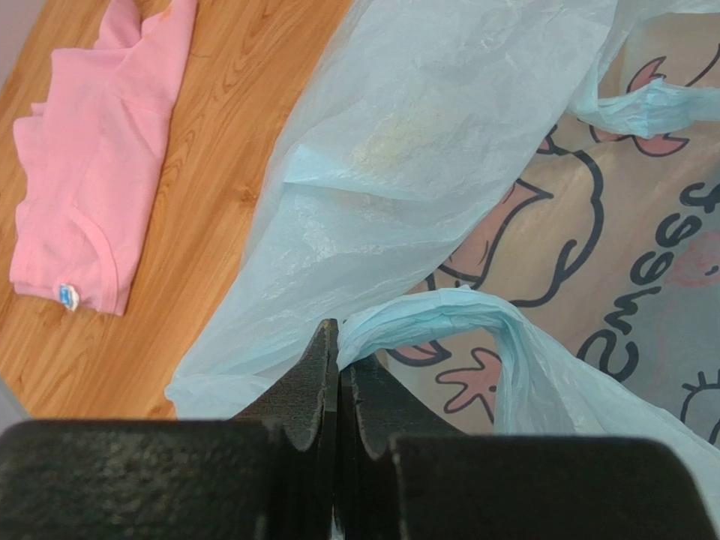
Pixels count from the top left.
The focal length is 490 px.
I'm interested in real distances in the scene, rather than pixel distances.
Please give distance of pixel (621, 182) from pixel (121, 266). Answer in a sentence.
Answer: Measured point to point, pixel (621, 182) and pixel (121, 266) are 42.1 cm apart.
Is pixel (340, 424) in front of pixel (31, 66), as seen from the camera? (yes/no)
Answer: yes
From the camera's point of view, is pixel (238, 112) more than 110 cm away? (yes/no)
Answer: no
Camera distance of pixel (121, 266)? Answer in a sentence.
Answer: The distance between the lens and pixel (121, 266) is 45.5 cm.
Can you estimate how far pixel (238, 112) is from pixel (718, 230)? Answer in a sentence.
Answer: The vector from pixel (718, 230) to pixel (238, 112) has a length of 37.4 cm.
